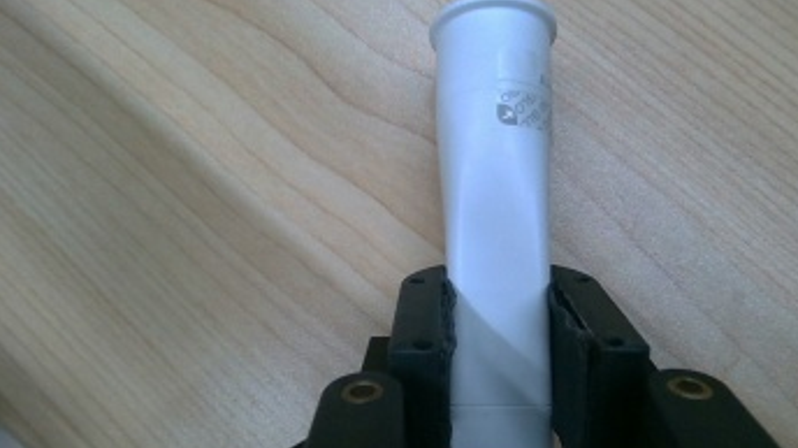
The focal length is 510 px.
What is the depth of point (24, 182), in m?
0.114
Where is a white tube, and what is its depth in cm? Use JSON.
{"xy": [495, 226], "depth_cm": 7.9}
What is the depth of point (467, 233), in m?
0.080
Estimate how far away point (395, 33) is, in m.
0.120
